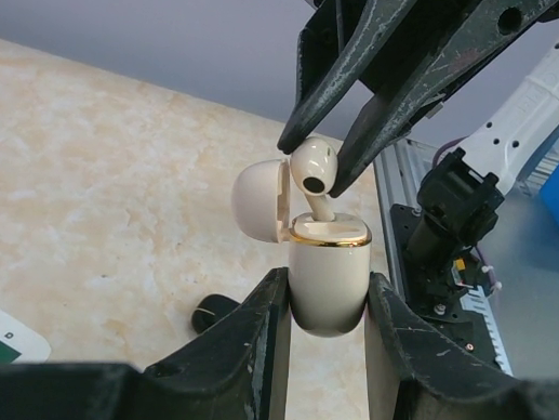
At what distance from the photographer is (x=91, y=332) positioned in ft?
1.334

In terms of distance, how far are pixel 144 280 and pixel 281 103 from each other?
44.6cm

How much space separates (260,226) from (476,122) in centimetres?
78.4

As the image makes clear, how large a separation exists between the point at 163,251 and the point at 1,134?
24.2cm

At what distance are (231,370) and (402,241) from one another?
21.76 inches

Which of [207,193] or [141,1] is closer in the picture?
[207,193]

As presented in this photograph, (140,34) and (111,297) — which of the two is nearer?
(111,297)

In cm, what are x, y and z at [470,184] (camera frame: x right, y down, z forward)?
(20.5, -2.7, 48.3)

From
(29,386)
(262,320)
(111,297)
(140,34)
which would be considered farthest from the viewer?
(140,34)

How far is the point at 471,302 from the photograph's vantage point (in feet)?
1.833

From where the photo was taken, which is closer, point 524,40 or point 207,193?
point 207,193

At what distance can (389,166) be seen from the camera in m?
0.752

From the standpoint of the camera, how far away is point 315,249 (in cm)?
11.7

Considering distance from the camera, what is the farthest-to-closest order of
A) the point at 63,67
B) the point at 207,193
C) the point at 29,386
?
1. the point at 63,67
2. the point at 207,193
3. the point at 29,386

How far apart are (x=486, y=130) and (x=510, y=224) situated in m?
0.301

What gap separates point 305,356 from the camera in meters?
0.443

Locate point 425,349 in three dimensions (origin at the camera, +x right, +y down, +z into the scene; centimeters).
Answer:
(2.7, 2.6, 8.3)

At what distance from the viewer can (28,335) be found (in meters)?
0.390

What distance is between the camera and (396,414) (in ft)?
0.227

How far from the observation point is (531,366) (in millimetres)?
504

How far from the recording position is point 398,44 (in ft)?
0.604

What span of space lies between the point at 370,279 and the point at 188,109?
0.622 meters

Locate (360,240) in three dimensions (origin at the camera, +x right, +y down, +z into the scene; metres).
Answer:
(0.021, 0.008, 0.119)
